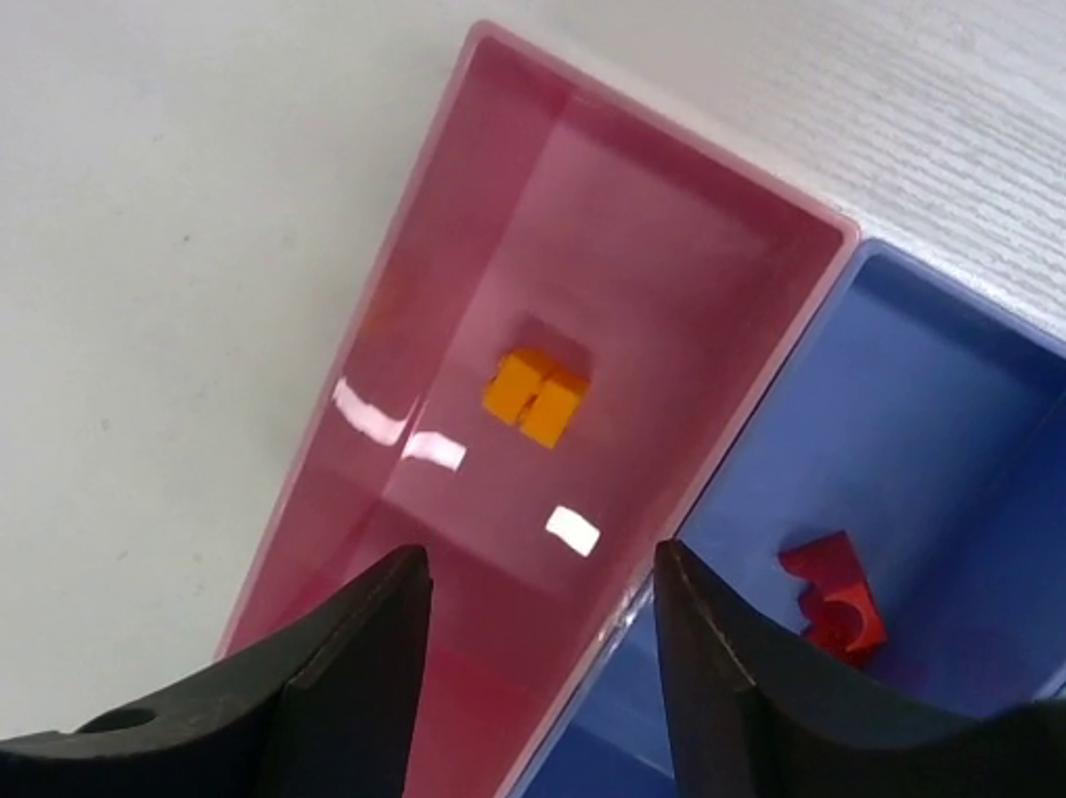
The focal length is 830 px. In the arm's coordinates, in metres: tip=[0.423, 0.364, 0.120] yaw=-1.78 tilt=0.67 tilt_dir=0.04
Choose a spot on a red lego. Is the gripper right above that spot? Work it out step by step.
Red lego: pixel (832, 589)
Going straight down, the gripper lands at: (609, 458)
Gap right in the picture ≈ 0.057 m
Gap up in the picture ≈ -0.024 m
Picture right, in the arm's axes = (cos(yaw), sin(yaw)) = (cos(-1.78), sin(-1.78)) = (-0.208, -0.978)
Picture up, in the arm's axes = (-sin(yaw), cos(yaw)) = (0.978, -0.208)
Move = gap right × picture right + gap up × picture up = 0.057 × (-0.208, -0.978) + (-0.024) × (0.978, -0.208) = (-0.035, -0.051) m
Goal = tip + move = (0.423, 0.364) + (-0.035, -0.051) = (0.388, 0.313) m
Distance to move = √((-0.035)² + (-0.051)²) = 0.062 m
Lined up (within 0.02 m)? 0.062 ≥ 0.02, so no
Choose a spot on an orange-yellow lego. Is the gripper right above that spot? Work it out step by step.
Orange-yellow lego: pixel (535, 392)
Going straight down, the gripper lands at: (609, 458)
Gap right in the picture ≈ -0.016 m
Gap up in the picture ≈ 0.020 m
Picture right, in the arm's axes = (cos(yaw), sin(yaw)) = (cos(-1.78), sin(-1.78)) = (-0.208, -0.978)
Picture up, in the arm's axes = (-sin(yaw), cos(yaw)) = (0.978, -0.208)
Move = gap right × picture right + gap up × picture up = -0.016 × (-0.208, -0.978) + 0.020 × (0.978, -0.208) = (0.023, 0.011) m
Goal = tip + move = (0.423, 0.364) + (0.023, 0.011) = (0.446, 0.375) m
Distance to move = √(0.023² + 0.011²) = 0.025 m
Lined up (within 0.02 m)? 0.025 ≥ 0.02, so no
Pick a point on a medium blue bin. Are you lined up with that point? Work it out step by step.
Medium blue bin: pixel (985, 470)
Going straight down, the gripper lands at: (609, 458)
Gap right in the picture ≈ 0.095 m
Gap up in the picture ≈ 0.000 m
Picture right, in the arm's axes = (cos(yaw), sin(yaw)) = (cos(-1.78), sin(-1.78)) = (-0.208, -0.978)
Picture up, in the arm's axes = (-sin(yaw), cos(yaw)) = (0.978, -0.208)
Move = gap right × picture right + gap up × picture up = 0.095 × (-0.208, -0.978) + 0.000 × (0.978, -0.208) = (-0.020, -0.093) m
Goal = tip + move = (0.423, 0.364) + (-0.020, -0.093) = (0.403, 0.271) m
Distance to move = √((-0.020)² + (-0.093)²) = 0.095 m
Lined up (within 0.02 m)? 0.095 ≥ 0.02, so no
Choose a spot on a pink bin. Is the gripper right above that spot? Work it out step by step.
Pink bin: pixel (440, 281)
Going straight down, the gripper lands at: (609, 458)
Gap right in the picture ≈ -0.033 m
Gap up in the picture ≈ 0.048 m
Picture right, in the arm's axes = (cos(yaw), sin(yaw)) = (cos(-1.78), sin(-1.78)) = (-0.208, -0.978)
Picture up, in the arm's axes = (-sin(yaw), cos(yaw)) = (0.978, -0.208)
Move = gap right × picture right + gap up × picture up = -0.033 × (-0.208, -0.978) + 0.048 × (0.978, -0.208) = (0.054, 0.022) m
Goal = tip + move = (0.423, 0.364) + (0.054, 0.022) = (0.477, 0.386) m
Distance to move = √(0.054² + 0.022²) = 0.058 m
Lined up (within 0.02 m)? 0.058 ≥ 0.02, so no
